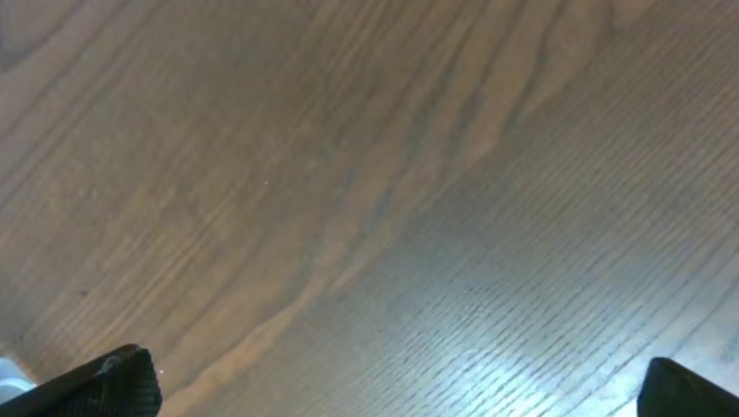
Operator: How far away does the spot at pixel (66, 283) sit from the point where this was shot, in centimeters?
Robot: around 35.8 centimeters
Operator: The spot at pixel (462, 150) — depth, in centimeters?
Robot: around 28.3 centimeters
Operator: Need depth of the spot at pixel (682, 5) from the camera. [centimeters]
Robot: around 24.6 centimeters
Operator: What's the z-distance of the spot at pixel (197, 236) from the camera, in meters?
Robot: around 0.329 meters
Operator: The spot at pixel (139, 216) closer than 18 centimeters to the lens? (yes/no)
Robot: no
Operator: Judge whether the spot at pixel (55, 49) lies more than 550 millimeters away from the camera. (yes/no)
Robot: no
